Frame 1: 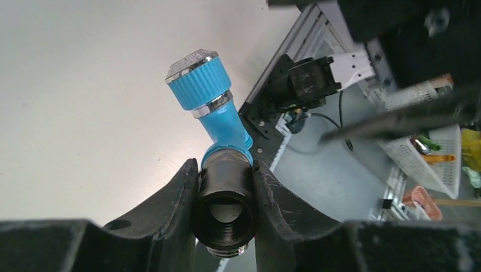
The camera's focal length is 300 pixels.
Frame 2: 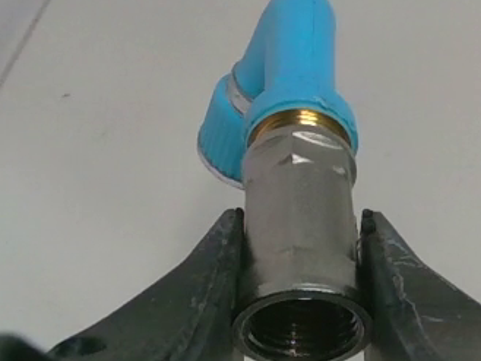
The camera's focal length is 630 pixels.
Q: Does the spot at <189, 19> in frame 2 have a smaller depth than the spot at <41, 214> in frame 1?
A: No.
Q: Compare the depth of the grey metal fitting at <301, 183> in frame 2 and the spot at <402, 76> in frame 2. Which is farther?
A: The spot at <402, 76> in frame 2.
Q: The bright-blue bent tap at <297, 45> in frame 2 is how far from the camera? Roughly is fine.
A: Approximately 0.16 m.
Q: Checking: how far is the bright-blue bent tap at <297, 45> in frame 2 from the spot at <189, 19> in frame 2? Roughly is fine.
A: Approximately 0.45 m.
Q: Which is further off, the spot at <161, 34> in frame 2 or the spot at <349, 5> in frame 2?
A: The spot at <161, 34> in frame 2.
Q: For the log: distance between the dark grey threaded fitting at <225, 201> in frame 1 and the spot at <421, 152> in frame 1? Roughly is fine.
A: Approximately 0.95 m.
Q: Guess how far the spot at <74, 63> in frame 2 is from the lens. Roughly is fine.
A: Approximately 0.65 m.
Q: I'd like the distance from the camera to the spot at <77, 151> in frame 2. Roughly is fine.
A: Approximately 0.61 m.
